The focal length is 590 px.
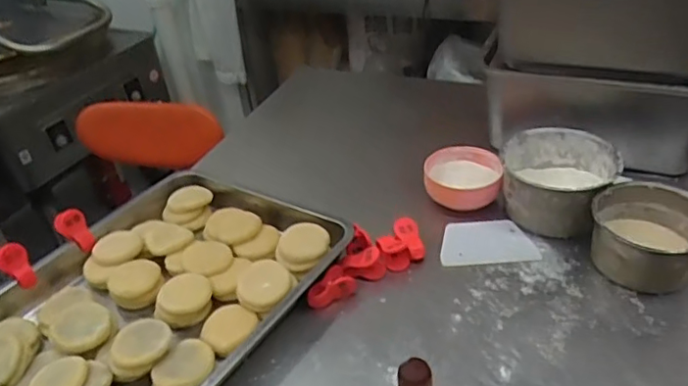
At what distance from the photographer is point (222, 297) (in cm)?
72.7

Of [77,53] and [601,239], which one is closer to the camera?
[601,239]

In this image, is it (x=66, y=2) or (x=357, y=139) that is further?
(x=66, y=2)

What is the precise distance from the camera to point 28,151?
1.56 m

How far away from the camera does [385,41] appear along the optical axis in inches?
78.50

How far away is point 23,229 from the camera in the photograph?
1.70m

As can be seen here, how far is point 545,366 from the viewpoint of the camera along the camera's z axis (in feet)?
2.03

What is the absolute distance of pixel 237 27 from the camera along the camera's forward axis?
6.091 feet

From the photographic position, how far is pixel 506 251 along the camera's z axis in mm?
765

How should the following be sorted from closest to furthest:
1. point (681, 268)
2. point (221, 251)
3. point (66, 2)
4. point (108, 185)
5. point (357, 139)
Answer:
point (681, 268) → point (221, 251) → point (357, 139) → point (66, 2) → point (108, 185)

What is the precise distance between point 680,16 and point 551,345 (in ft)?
1.77

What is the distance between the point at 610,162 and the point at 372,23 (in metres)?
1.25

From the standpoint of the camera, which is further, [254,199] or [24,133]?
[24,133]

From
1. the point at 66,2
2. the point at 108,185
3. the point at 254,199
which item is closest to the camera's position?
the point at 254,199

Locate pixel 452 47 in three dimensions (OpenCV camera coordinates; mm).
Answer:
(327, -439, 1769)

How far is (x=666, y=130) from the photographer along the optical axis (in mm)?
837

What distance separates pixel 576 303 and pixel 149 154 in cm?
83.1

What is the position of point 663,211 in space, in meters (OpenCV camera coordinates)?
(0.406, 0.023, 0.743)

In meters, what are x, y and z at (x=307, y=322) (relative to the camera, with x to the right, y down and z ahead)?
(-0.043, 0.151, 0.683)

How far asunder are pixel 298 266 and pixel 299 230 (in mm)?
51

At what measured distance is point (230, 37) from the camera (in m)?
1.89

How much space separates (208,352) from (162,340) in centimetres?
5.1

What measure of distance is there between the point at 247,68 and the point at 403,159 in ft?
3.71
